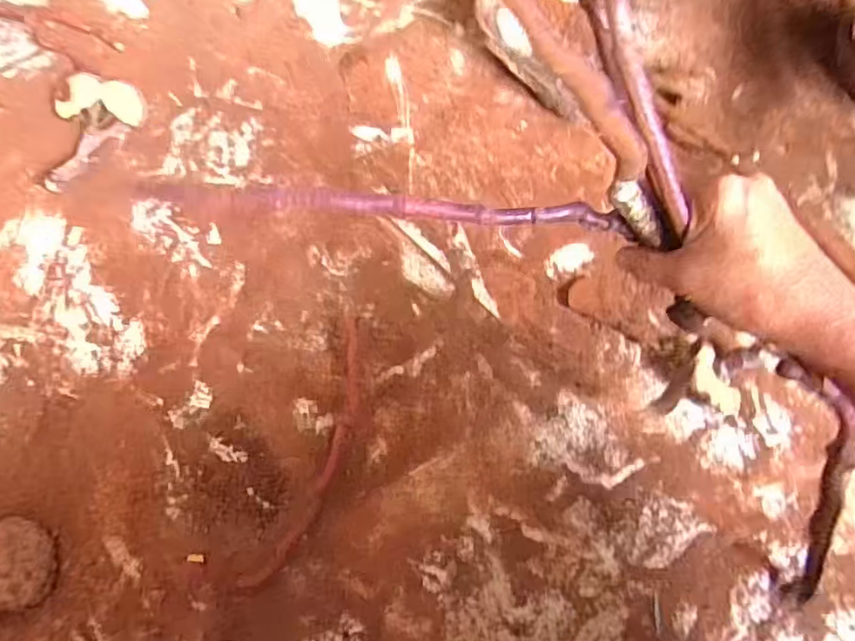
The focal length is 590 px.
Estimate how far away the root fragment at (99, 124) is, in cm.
61.3
